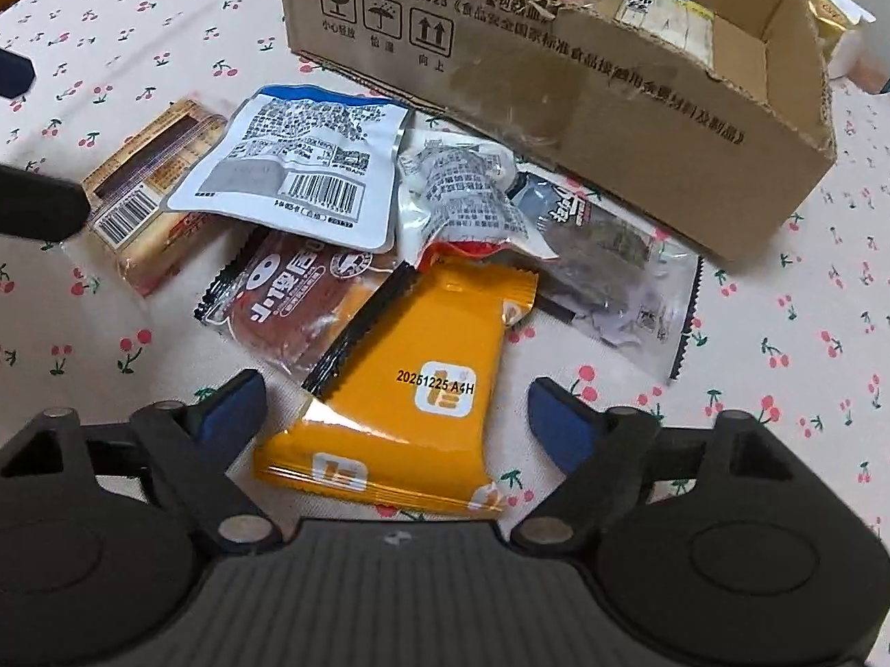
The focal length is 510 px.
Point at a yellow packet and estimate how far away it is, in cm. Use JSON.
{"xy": [398, 434], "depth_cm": 13.0}
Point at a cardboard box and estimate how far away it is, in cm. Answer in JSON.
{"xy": [721, 150], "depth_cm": 15.4}
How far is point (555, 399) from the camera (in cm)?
12.0
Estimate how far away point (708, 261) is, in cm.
19.6
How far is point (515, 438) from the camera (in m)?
0.16
